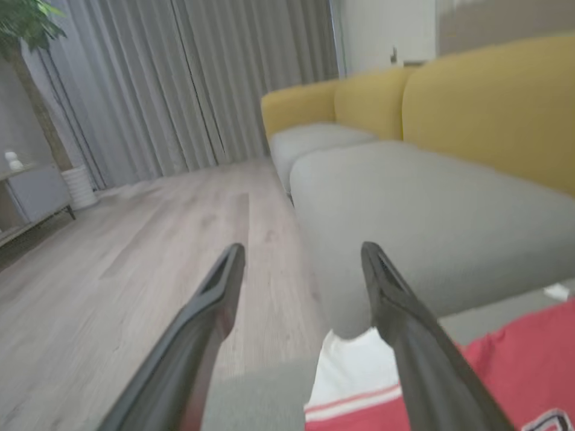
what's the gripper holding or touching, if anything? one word nothing
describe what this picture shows A gripper's two dark fingers are over a red and white cloth in a living room with a grey and yellow sofa, a wood-look floor, grey curtains and a potted plant.
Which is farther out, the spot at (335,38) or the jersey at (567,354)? spot at (335,38)
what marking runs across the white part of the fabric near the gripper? a red stripe
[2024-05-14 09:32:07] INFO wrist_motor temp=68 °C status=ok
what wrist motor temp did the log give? 68 °C
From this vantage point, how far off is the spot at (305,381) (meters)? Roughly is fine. 0.3
